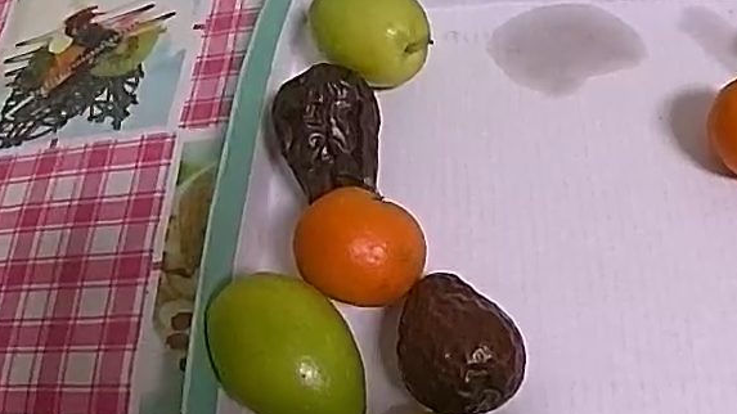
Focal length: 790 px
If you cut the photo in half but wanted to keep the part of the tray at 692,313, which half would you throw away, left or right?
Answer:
left
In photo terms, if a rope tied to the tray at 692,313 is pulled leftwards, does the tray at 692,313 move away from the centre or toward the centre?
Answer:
toward the centre
